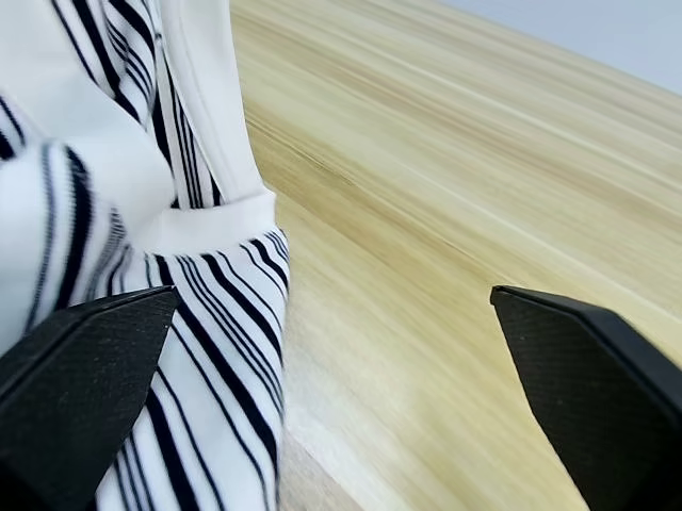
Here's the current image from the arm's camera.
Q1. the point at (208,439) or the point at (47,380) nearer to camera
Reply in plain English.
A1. The point at (47,380) is nearer.

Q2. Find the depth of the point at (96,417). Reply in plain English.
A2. It's about 2.6 inches away.

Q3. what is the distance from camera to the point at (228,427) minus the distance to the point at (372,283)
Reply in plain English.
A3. Estimated -2.1 inches.

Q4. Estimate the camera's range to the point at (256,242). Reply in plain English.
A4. Around 5.8 inches.

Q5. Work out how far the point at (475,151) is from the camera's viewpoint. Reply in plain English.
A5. It's about 10.0 inches away.

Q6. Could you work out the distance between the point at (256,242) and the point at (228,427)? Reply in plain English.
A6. approx 3.2 inches

